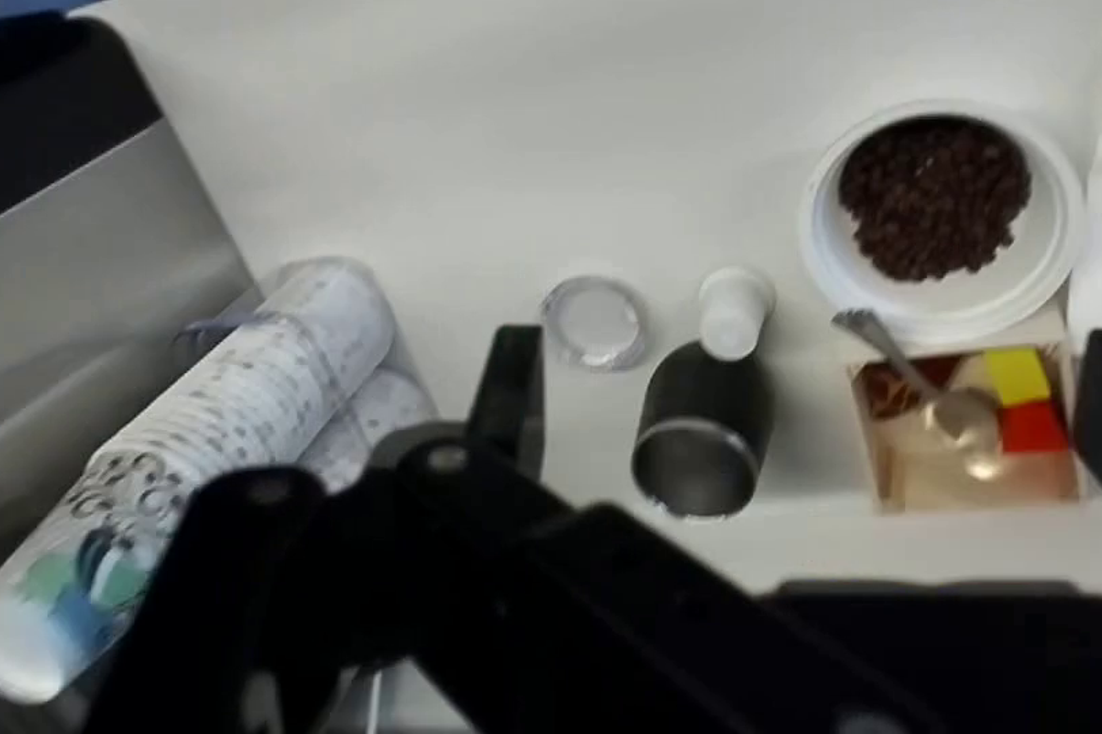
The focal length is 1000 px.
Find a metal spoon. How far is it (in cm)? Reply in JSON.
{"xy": [958, 410], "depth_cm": 59.0}
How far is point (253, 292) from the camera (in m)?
0.736
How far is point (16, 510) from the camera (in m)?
0.578
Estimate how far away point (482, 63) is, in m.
0.615
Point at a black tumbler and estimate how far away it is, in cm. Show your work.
Pixel: (705, 426)
Endpoints: (685, 516), (719, 361)
Apparent span = sqrt((719 - 685)^2 + (516 - 361)^2) = 159 px
Physical span ≈ 9.8 cm
Distance from the camera = focal length * physical span / apparent span = 1000 * 9.8 / 159 = 61.6 cm
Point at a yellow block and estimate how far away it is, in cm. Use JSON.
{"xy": [1013, 365], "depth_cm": 57.7}
